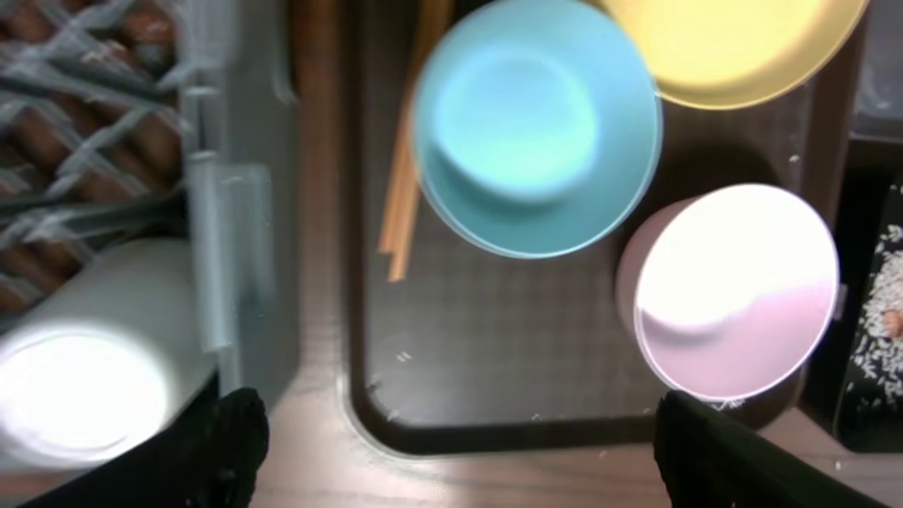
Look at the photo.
1. A puck slides from the small white cup at pixel <71, 395> horizontally toward the right border of the image. Will it go over the image's central vertical line?
yes
2. If you scanned the image starting at its left edge, which would you reach last, the chopsticks at pixel <402, 184> or the small white cup at pixel <71, 395>?
the chopsticks
3. If a cord tied at the lens exactly reached the small white cup at pixel <71, 395>, would it be too short for the chopsticks at pixel <402, 184>?
yes
